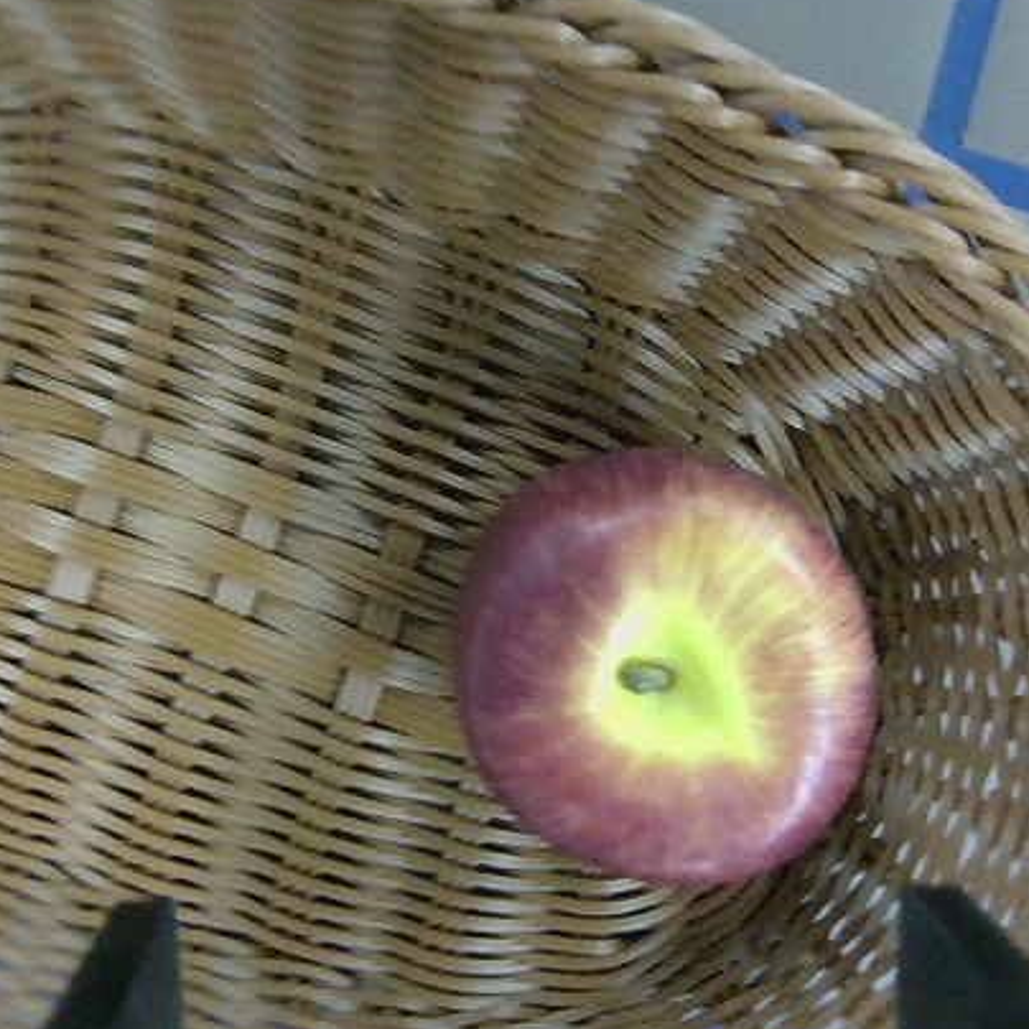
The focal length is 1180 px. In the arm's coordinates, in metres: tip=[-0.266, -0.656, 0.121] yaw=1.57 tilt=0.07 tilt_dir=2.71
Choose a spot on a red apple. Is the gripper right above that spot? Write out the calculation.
Red apple: at (668, 643)
Where the gripper would land: (503, 812)
Error right in the picture ≈ 0.027 m
Error up in the picture ≈ 0.032 m
Picture right, in the arm's axes = (cos(yaw), sin(yaw)) = (cos(1.57), sin(1.57)) = (0.001, 1.000)
Picture up, in the arm's axes = (-sin(yaw), cos(yaw)) = (-1.000, 0.001)
Move = error right · picture right + error up · picture up = 0.027 · (0.001, 1.000) + 0.032 · (-1.000, 0.001) = (-0.032, 0.027) m
New position = tip + move = (-0.266, -0.656) + (-0.032, 0.027) = (-0.298, -0.629) m
Distance to move = √((-0.032)² + 0.027²) = 0.042 m
Lined up (within 0.02 m)? 0.042 ≥ 0.02, so no
